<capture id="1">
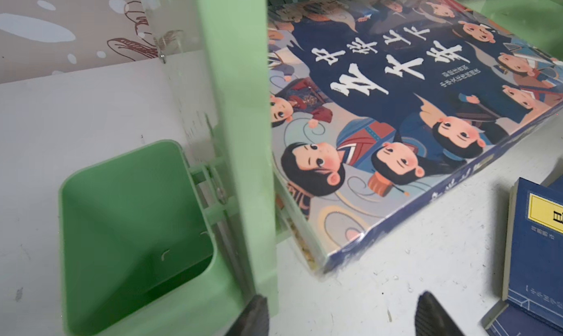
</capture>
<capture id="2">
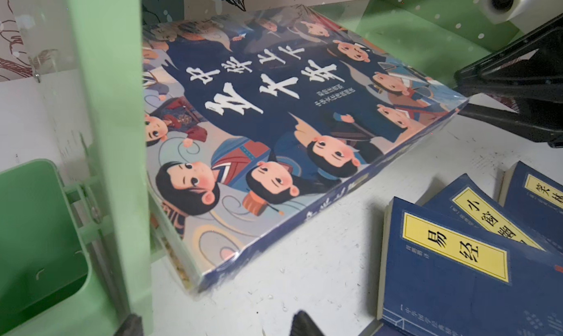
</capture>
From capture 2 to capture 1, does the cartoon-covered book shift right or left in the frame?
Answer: right
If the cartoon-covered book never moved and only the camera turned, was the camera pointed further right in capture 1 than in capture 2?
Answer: no
